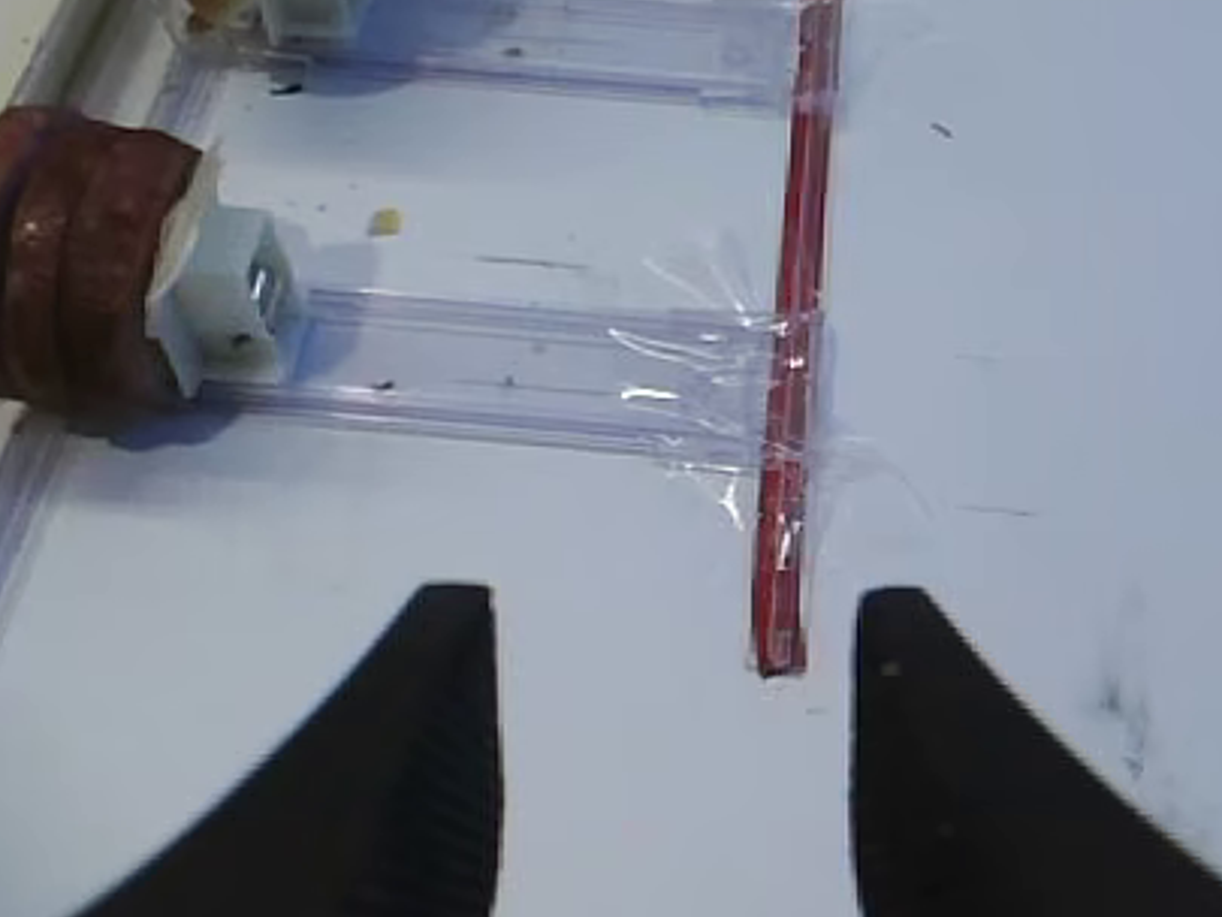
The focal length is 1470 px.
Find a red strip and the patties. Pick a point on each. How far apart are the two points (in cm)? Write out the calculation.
Red strip: pixel (807, 161), depth: about 38.1 cm
Patties: pixel (61, 263), depth: about 29.3 cm
Difference across the image: about 15.8 cm
Depth difference = 38.1 - 29.3 = 8.8 cm
Straight-line distance = sqrt(difference across the image^2 + depth difference^2) = sqrt(15.8^2 + 8.8^2) = 18.1 cm
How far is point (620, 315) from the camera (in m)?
0.35
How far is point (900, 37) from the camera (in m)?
0.41
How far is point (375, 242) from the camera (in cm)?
36.4
